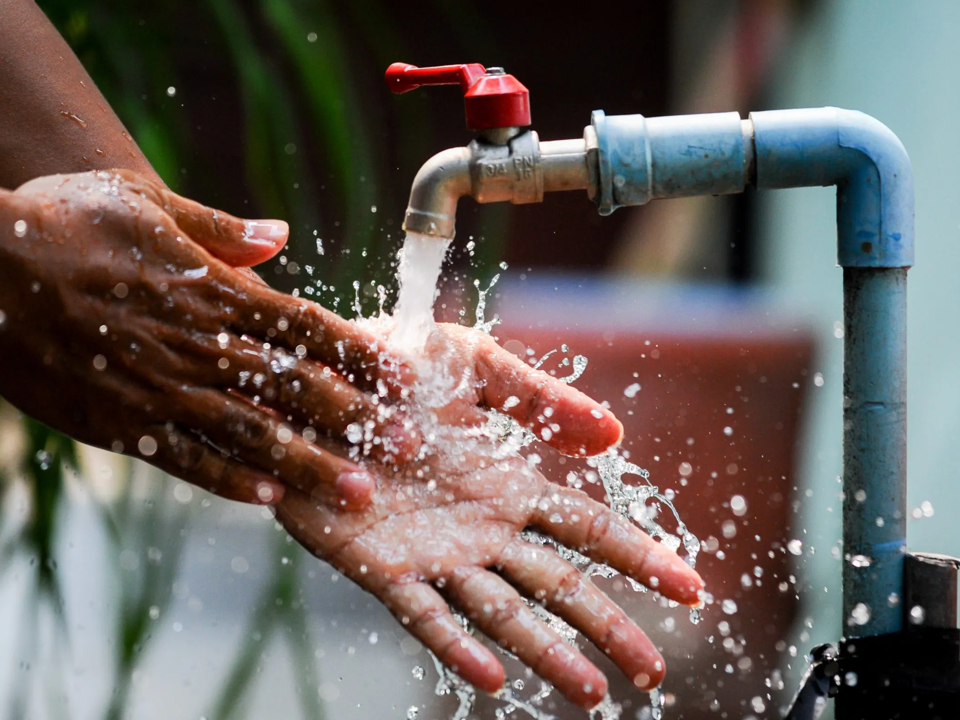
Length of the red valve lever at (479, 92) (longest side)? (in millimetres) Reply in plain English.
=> From one end to the other, the red valve lever at (479, 92) is roughly 58 millimeters.
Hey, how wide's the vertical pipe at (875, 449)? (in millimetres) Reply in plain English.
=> Edge to edge, the vertical pipe at (875, 449) spans 23 millimeters.
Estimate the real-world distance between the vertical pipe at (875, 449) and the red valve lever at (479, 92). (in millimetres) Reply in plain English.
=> The direct distance between the vertical pipe at (875, 449) and the red valve lever at (479, 92) works out to 209 millimeters.
